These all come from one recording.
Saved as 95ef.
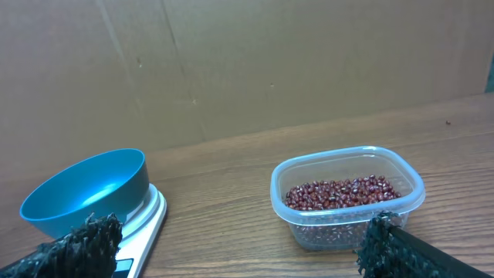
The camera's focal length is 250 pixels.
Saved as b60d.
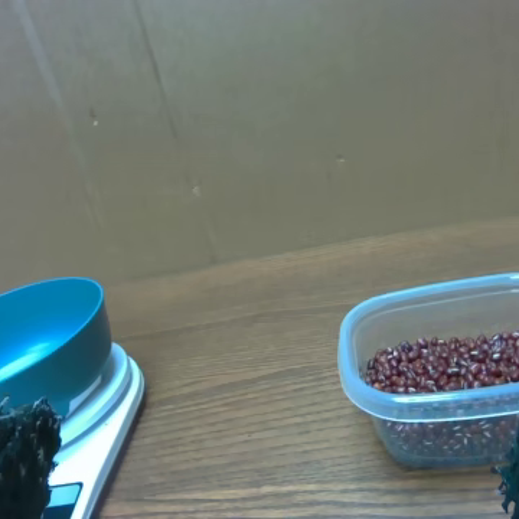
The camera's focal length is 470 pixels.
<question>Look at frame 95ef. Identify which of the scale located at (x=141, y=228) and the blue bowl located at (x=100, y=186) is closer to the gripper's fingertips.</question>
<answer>The scale.</answer>
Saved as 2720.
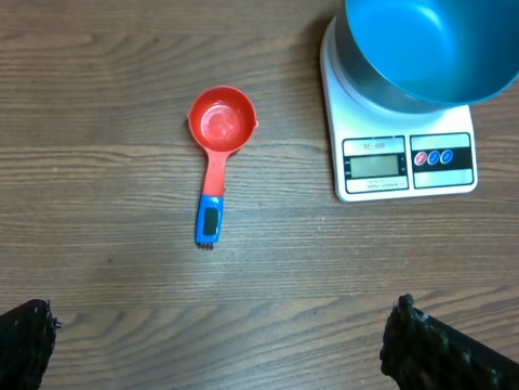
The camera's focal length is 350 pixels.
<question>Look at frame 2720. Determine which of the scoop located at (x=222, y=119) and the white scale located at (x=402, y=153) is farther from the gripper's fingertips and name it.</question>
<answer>The white scale.</answer>
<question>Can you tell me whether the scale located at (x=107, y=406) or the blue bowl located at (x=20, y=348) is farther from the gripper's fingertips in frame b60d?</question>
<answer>The blue bowl.</answer>
